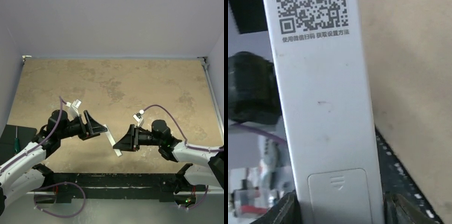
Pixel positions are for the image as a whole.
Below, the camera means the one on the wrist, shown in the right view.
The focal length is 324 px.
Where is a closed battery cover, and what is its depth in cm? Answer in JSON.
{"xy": [341, 220], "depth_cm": 13.0}
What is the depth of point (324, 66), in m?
0.120
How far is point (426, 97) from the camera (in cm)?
27.2
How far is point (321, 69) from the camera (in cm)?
12.0
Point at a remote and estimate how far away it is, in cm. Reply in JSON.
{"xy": [322, 115], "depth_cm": 12.3}
